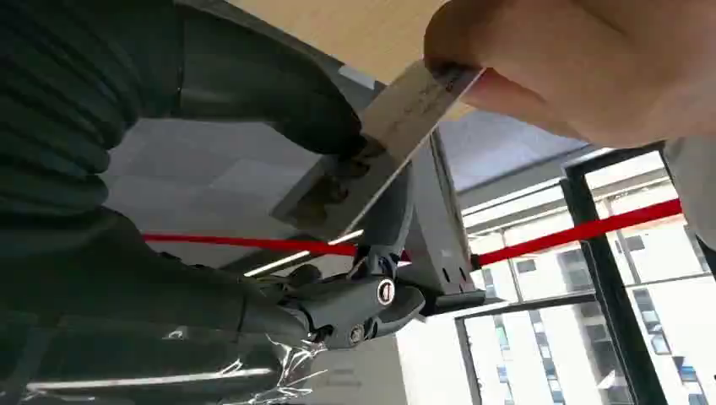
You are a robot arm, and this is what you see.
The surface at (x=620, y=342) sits 2662 millimetres from the camera.
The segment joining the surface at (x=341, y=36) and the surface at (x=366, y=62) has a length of 49 millimetres.
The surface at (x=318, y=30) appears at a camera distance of 348 millimetres.
